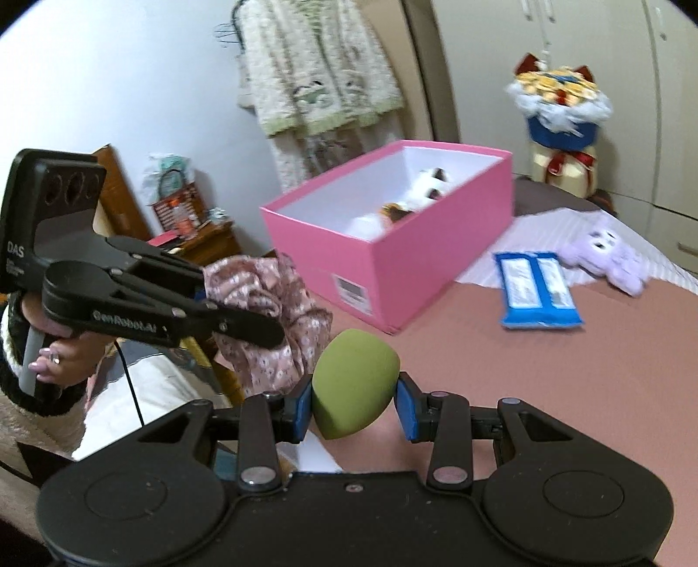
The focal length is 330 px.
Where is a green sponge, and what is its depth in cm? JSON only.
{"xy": [354, 377], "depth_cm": 12.7}
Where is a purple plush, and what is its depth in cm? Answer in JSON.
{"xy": [600, 251], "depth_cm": 28.6}
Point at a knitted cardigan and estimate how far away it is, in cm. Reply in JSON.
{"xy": [321, 73], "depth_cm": 88.8}
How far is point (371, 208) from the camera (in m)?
0.509
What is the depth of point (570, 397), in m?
0.218
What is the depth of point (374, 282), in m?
0.278
